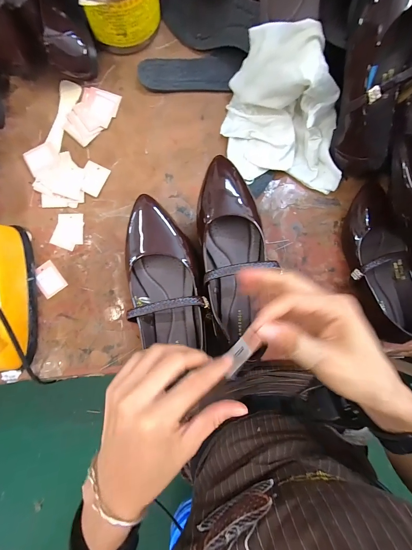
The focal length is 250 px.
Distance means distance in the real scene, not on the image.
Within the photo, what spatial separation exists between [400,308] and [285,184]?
269mm

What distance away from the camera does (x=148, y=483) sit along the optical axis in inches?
6.90

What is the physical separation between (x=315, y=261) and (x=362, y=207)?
11.0 centimetres

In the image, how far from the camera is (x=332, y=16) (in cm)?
31.7

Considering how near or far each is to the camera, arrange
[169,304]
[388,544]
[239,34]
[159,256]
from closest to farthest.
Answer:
[388,544]
[169,304]
[159,256]
[239,34]

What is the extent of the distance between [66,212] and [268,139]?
346 mm

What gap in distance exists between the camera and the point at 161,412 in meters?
0.172

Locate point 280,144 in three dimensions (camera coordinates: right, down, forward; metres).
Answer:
(0.119, -0.208, 0.394)

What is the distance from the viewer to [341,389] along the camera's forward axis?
0.632 feet

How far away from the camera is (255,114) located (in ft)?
1.326

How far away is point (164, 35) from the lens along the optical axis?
0.420 m

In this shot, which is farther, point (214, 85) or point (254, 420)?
point (214, 85)

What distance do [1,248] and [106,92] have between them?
298 mm

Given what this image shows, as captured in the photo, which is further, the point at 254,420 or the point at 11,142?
the point at 11,142

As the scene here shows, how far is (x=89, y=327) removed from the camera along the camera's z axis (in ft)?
1.267

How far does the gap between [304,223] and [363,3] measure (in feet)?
0.850

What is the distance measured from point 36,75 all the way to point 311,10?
0.421 metres

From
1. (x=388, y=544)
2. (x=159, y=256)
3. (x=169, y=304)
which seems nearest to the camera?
(x=388, y=544)

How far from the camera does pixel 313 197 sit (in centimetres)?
41.9

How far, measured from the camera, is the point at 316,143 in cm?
39.4

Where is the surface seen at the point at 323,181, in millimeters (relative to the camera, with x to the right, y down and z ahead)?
(196, -156, 410)

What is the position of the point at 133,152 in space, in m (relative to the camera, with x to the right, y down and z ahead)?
(-0.120, -0.202, 0.409)
